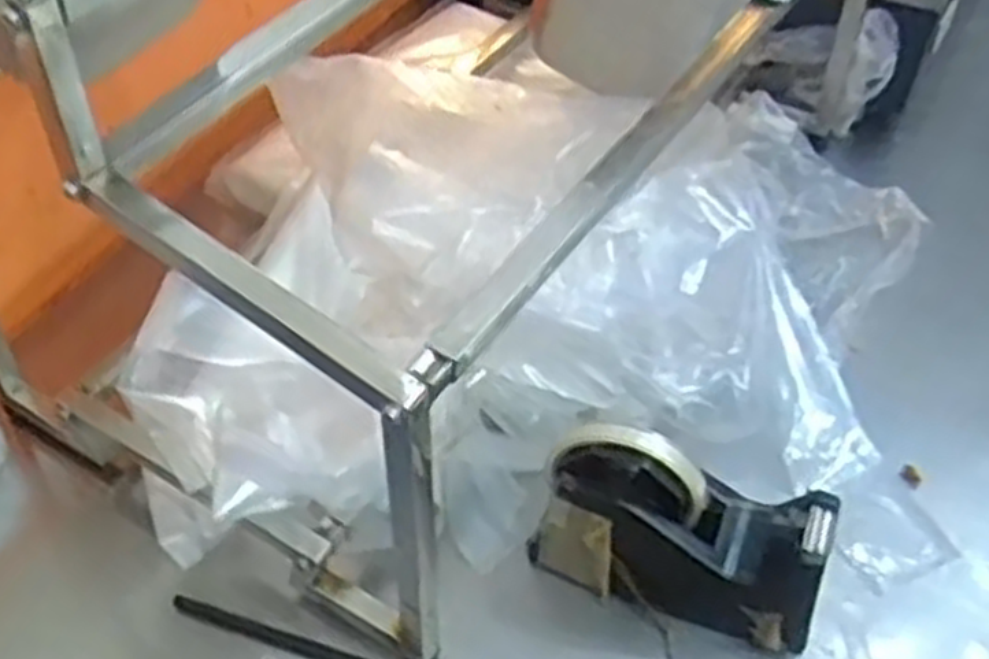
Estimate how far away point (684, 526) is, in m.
0.568
